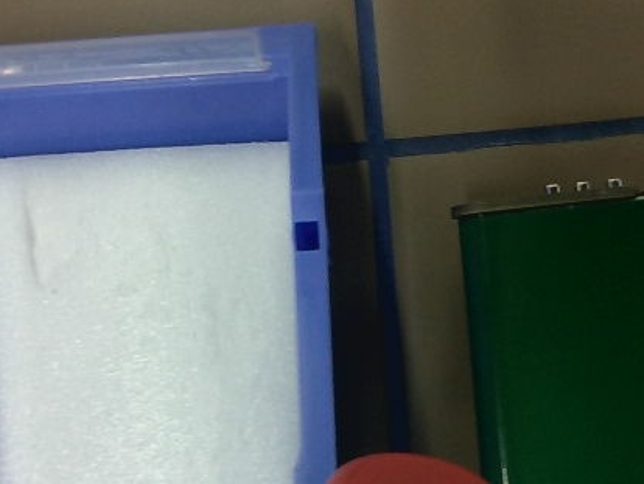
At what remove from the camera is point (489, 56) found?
15.54 inches

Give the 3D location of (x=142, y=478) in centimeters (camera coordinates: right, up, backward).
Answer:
(-8.8, -11.6, -35.3)

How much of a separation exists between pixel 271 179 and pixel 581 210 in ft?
0.488

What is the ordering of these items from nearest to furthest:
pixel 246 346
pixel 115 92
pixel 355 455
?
1. pixel 115 92
2. pixel 246 346
3. pixel 355 455

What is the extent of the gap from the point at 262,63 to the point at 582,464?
0.230m

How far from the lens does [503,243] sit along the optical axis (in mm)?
318

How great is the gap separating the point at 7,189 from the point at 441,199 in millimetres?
221

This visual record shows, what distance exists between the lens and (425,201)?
1.280ft

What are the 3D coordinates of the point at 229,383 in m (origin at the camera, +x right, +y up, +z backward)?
(-0.046, -0.070, -0.356)

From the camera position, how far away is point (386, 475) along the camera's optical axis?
0.154 meters

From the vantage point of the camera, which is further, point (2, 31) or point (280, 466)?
point (2, 31)

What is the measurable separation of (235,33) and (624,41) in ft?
0.690

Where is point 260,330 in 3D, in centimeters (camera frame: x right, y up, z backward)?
(-3.0, -4.4, -35.8)

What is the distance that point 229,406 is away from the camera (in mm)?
355

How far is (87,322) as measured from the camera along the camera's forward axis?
1.183 ft

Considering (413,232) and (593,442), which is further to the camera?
(413,232)

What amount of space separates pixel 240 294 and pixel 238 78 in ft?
0.338

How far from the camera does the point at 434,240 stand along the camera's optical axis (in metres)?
0.389

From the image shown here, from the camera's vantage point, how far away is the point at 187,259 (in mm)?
362

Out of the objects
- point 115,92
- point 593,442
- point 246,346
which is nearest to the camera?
point 593,442

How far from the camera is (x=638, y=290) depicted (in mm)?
315

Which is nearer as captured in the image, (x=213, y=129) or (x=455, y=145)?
(x=213, y=129)

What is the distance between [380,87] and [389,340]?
0.447 feet
